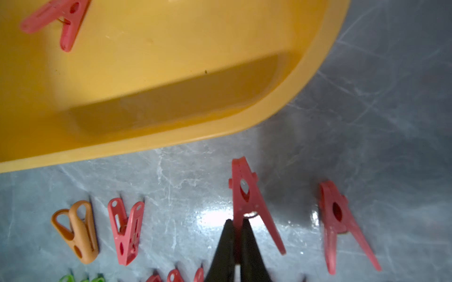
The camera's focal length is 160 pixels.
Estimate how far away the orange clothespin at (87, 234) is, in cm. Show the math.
Actual span: about 5.0 cm
Edge pixels: (68, 209), (98, 249)
Span in the image = sqrt((98 - 68)^2 + (249 - 209)^2) = 50 px
Depth = focal length * actual span / span in the image = 160 * 5.0 / 50 = 16.0 cm
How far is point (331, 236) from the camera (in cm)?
10.2
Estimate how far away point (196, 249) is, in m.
0.14
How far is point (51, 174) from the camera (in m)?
0.18
